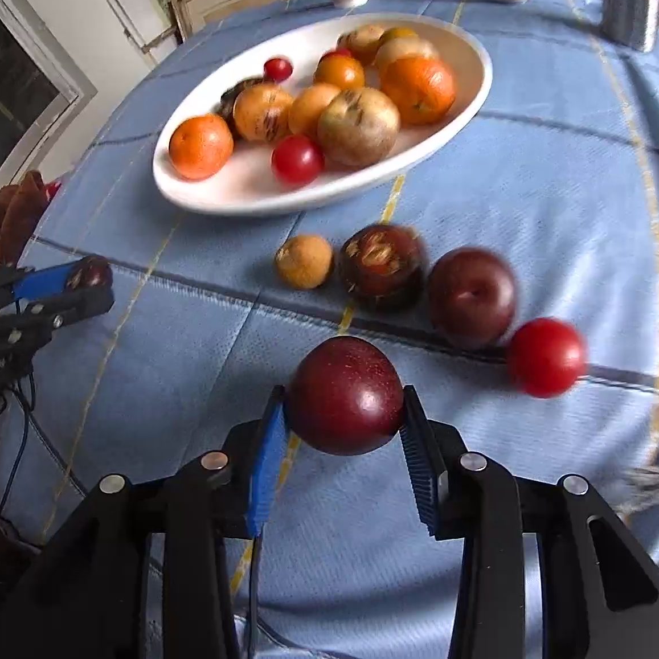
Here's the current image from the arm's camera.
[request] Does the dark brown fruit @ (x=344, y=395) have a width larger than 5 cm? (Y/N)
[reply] N
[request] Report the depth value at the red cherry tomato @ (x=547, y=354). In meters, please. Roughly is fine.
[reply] Its depth is about 0.11 m.
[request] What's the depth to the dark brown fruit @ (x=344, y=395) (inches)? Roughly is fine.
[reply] It's about 4 in away.
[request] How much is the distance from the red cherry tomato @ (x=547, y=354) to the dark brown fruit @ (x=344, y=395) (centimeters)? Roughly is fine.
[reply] Close to 7 cm.
